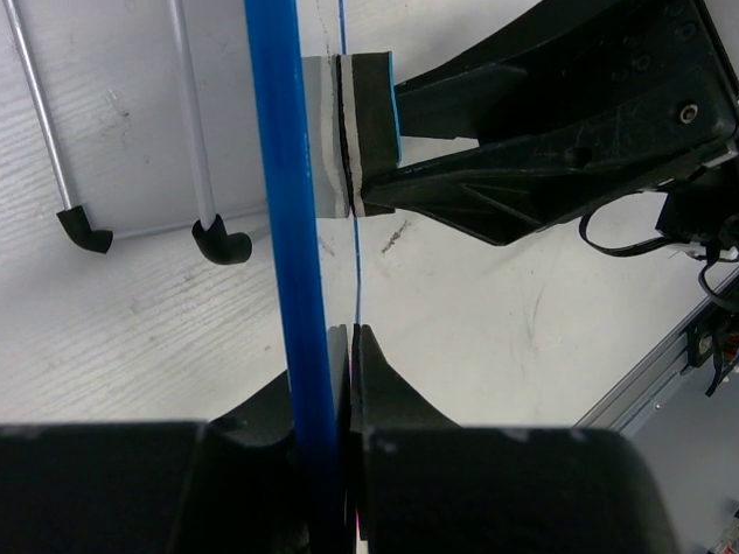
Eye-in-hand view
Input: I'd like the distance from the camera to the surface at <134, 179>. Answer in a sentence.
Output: The surface at <134, 179> lies at roughly 220 millimetres from the camera.
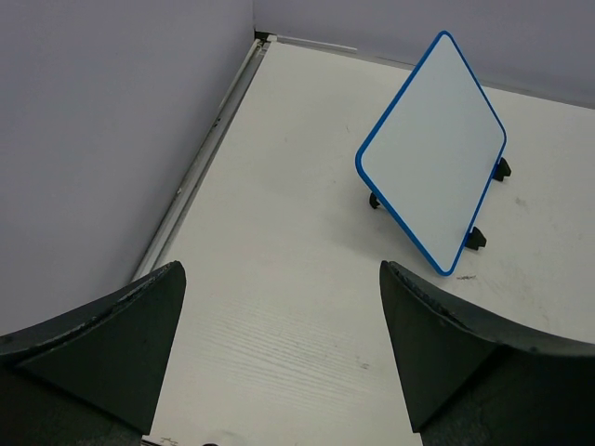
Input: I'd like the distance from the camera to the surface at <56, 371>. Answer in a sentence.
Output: The surface at <56, 371> lies at roughly 71 millimetres from the camera.
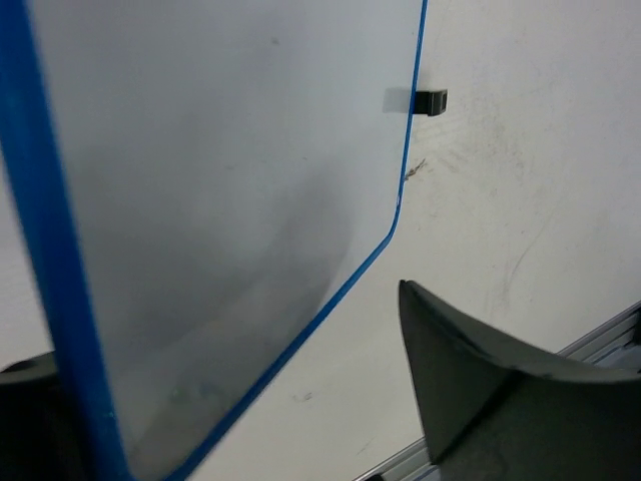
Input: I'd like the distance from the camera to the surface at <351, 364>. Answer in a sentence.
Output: The surface at <351, 364> lies at roughly 319 millimetres from the camera.
